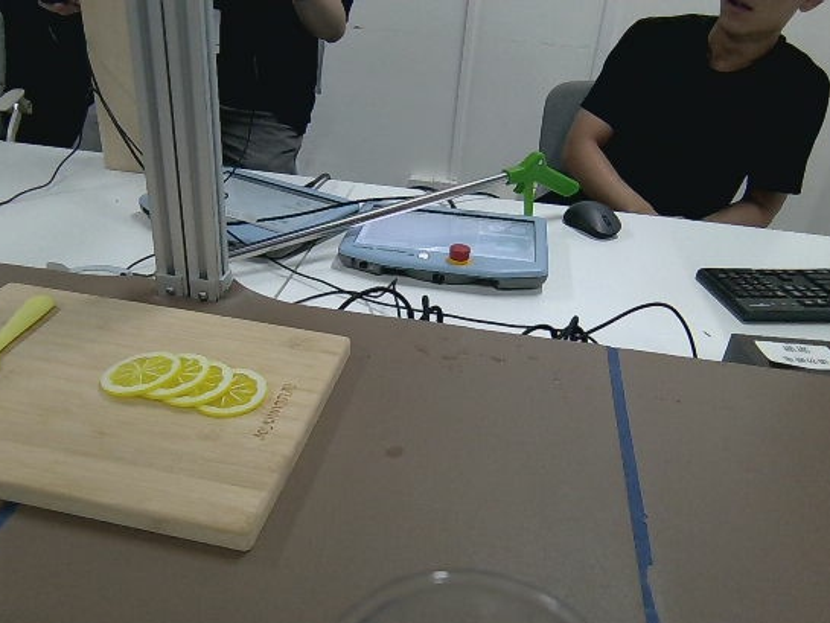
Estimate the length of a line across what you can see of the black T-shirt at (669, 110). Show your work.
Real span ~ 46.2 cm
Endpoints: (592, 87), (808, 152)
Apparent span = sqrt((808 - 592)**2 + (152 - 87)**2) = 226 px
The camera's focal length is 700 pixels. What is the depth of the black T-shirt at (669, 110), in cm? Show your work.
Distance from the camera = focal length * real span / apparent span = 700 * 46.2 / 226 = 143.1 cm
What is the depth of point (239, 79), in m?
1.533
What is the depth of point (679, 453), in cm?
53.1
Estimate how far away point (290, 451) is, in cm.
47.9
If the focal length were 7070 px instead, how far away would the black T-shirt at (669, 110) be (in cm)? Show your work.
Distance from the camera = focal length * real span / apparent span = 7070 * 46.2 / 226 = 1445.3 cm
